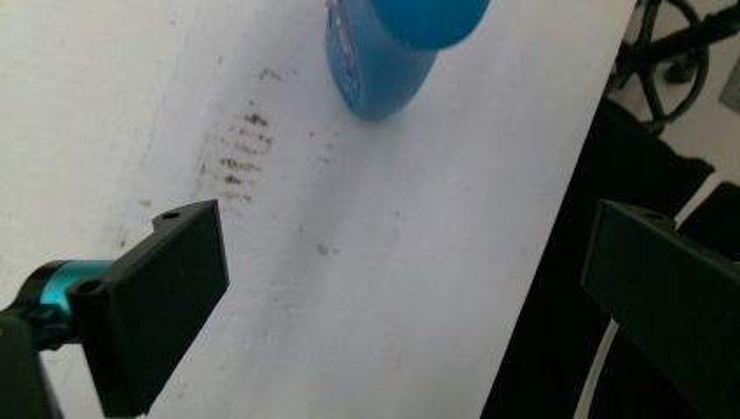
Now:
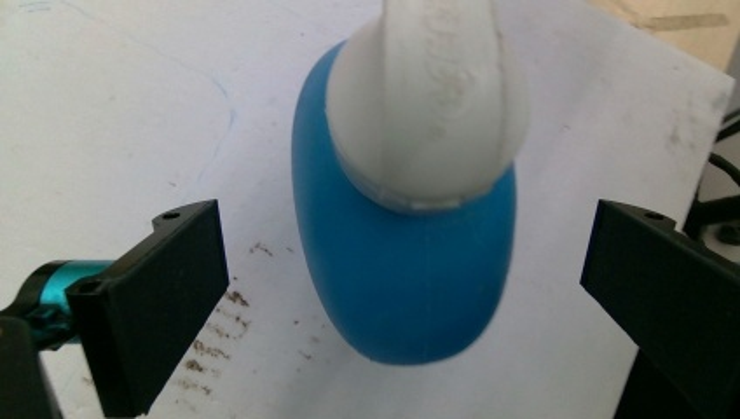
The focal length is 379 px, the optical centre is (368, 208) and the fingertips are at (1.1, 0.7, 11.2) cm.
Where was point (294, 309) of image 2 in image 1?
[307, 123]
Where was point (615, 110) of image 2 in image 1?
out of view
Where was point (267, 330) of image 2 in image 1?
[288, 143]
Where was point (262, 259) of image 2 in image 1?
[272, 83]
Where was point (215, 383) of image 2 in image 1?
[253, 191]
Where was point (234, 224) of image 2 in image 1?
[240, 55]
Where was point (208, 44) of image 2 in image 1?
out of view
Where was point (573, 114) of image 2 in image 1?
out of view
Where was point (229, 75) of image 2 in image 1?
out of view
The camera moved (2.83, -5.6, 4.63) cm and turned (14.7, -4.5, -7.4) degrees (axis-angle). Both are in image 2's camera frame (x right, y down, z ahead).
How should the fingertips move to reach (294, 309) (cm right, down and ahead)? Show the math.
In image 1: (307, 123)
Lens distortion: small
With the camera's turn undone = (307, 123) rotated by (-14.7, 4.5, 7.4) degrees = (343, 217)
Parallax in y = 217 - 309 = -92 px
Pixels from centre = 217 - 208 = 9 px
Depth = (focal length · move down - pixels from centre · move ahead) / parallax = (379 · (-5.6) - 9 · 4.63) / (-92) = (-2122.4 - 41.67) / (-92) = -2164.07 / (-92) = 23.5 cm
Right of the camera = (x - centre x) · depth / focal length = (294 - 368) · 23.5 / 379 = -4.6 cm
Down from the camera = (y - centre y) · depth / focal length = (309 - 208) · 23.5 / 379 = 6.3 cm
From the fingertips = (right, down, depth) - fingertips = (-4.6, 6.3, 23.5) - (1.1, 0.7, 11.2) = (-5.7, 5.6, 12.3) cm
Between the fingers? no
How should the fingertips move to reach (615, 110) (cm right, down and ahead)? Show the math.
In image 1: out of view, so can't triangulate
Estimated depth ≈ 27.1 cm
Right of the camera ≈ 17.9 cm
Down from the camera ≈ -7.0 cm
From the fingertips = (right, down, depth) - fingertips = (17.9, -7.0, 27.1) - (1.1, 0.7, 11.2) = (16.8, -7.7, 15.9) cm
Between the fingers? no
